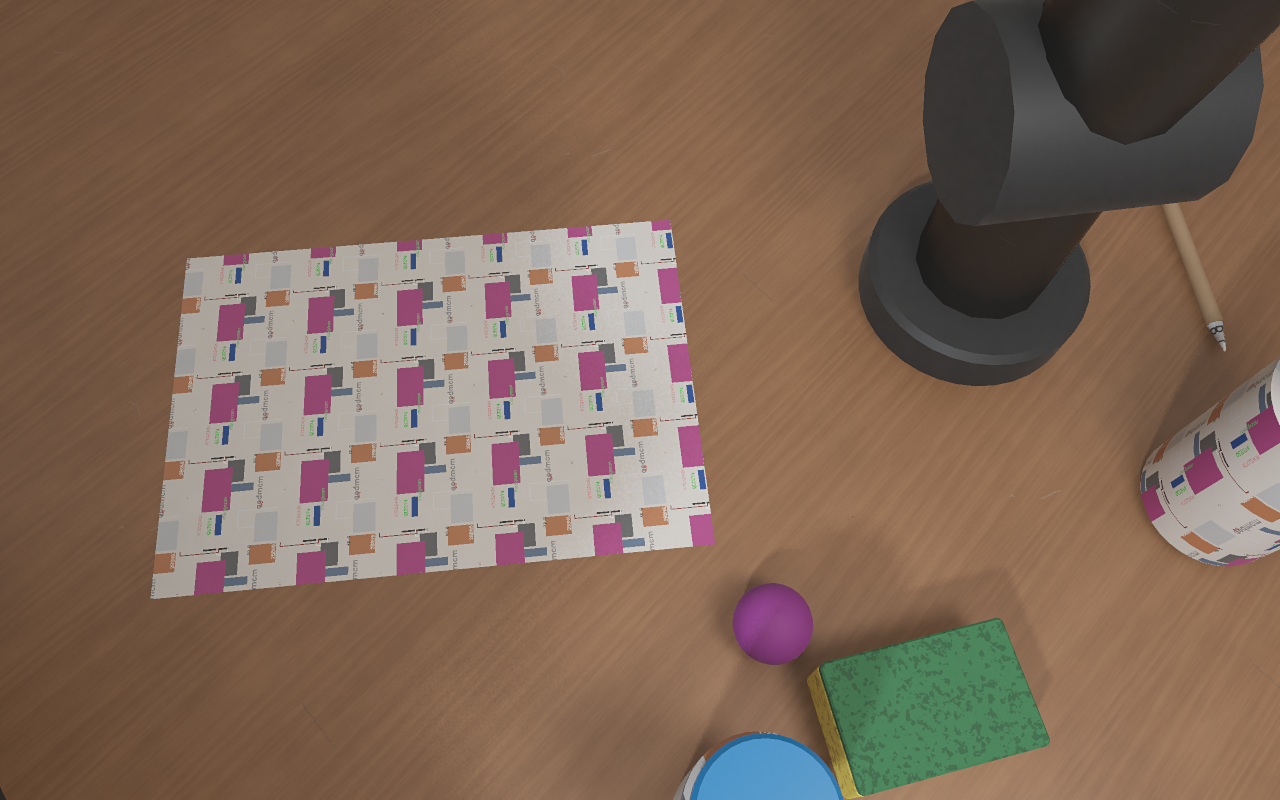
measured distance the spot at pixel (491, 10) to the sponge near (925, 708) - 530mm
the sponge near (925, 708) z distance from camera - 446mm
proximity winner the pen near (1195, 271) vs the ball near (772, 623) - the ball
